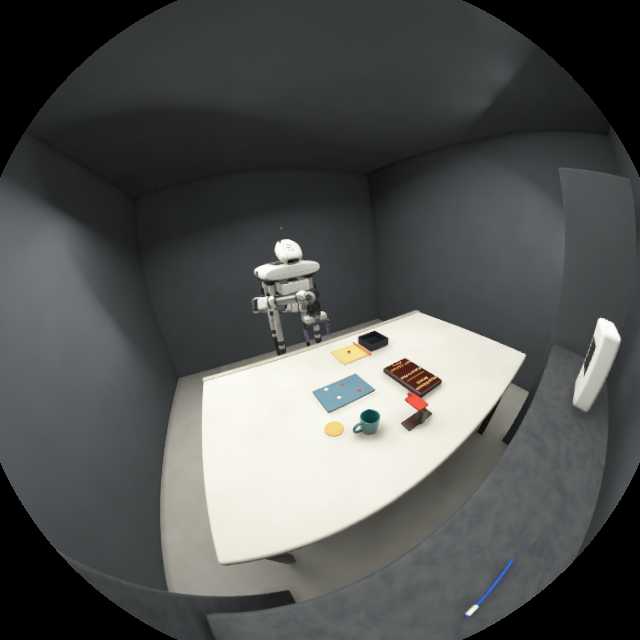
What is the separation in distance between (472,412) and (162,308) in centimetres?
290.0

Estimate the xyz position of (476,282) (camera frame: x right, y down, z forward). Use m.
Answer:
(1.583, -0.379, 1.705)

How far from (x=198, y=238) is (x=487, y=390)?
9.200 ft

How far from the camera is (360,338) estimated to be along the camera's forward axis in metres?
1.26

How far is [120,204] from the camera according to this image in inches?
47.04

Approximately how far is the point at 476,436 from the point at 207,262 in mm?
3104

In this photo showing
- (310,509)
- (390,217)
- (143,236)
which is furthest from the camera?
(390,217)

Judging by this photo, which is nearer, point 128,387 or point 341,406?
point 341,406

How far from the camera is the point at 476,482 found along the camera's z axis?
791 mm

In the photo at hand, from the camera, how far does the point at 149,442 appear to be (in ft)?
3.55

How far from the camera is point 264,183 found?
83.61 inches

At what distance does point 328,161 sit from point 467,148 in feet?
5.28

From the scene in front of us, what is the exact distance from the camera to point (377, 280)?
3219mm

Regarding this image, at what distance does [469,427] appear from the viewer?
57.3cm

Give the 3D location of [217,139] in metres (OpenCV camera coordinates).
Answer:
(-0.816, -1.438, 1.102)

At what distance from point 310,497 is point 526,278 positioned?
84.59 inches

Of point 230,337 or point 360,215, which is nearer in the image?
point 230,337

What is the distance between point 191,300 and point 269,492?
2.31m

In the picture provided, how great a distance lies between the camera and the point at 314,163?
6.895ft

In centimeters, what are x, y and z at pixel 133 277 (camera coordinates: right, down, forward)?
(-193.5, -44.1, 155.6)

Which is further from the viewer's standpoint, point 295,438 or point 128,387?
point 128,387

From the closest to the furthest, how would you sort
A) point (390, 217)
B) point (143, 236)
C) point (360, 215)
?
point (143, 236) → point (390, 217) → point (360, 215)

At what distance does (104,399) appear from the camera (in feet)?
2.48
